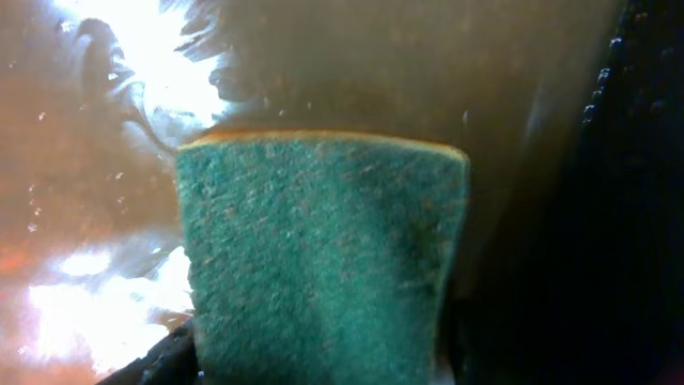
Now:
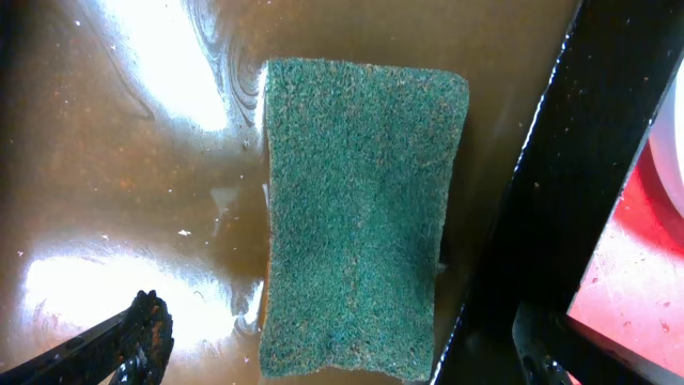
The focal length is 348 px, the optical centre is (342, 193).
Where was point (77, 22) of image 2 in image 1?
out of view
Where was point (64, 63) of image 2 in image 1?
out of view
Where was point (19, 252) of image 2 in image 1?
out of view
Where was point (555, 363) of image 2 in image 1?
on the gripper
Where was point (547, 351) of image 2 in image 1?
on the gripper
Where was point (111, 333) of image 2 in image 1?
on the gripper
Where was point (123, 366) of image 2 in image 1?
on the gripper
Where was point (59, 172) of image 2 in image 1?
out of view
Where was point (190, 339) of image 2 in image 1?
out of view
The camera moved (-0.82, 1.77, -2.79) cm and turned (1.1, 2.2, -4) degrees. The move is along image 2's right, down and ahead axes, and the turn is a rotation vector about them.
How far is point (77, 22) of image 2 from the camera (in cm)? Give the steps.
Match in image 1: out of view, so can't triangulate
Depth ≈ 10.8 cm
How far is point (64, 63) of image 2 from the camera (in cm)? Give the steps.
Match in image 1: out of view, so can't triangulate
Depth ≈ 10.9 cm
